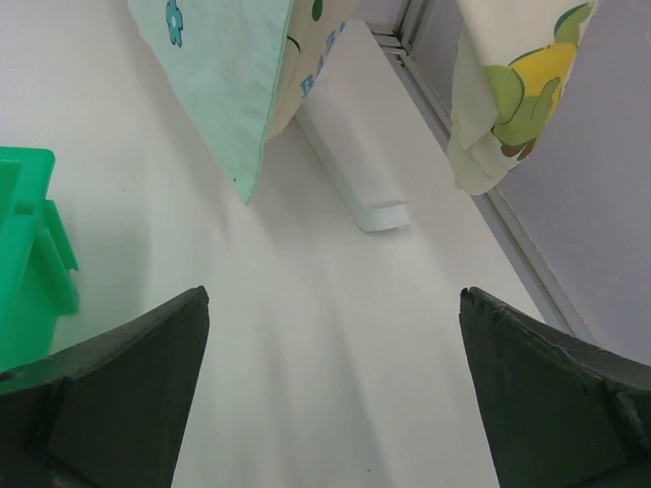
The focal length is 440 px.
### From the camera, how far is the point at (383, 64)? (Unit: meters) No need to be exact. Tell me briefly.
Somewhere near 0.48 m.

### From the camera, how far is the point at (97, 82)? (Unit: meters) No need to be exact. Tell me briefly.
Somewhere near 0.35 m.

### From the camera, how far is the point at (287, 306)? (Unit: meters) No need to be exact. Tell me briefly.
Somewhere near 0.26 m.

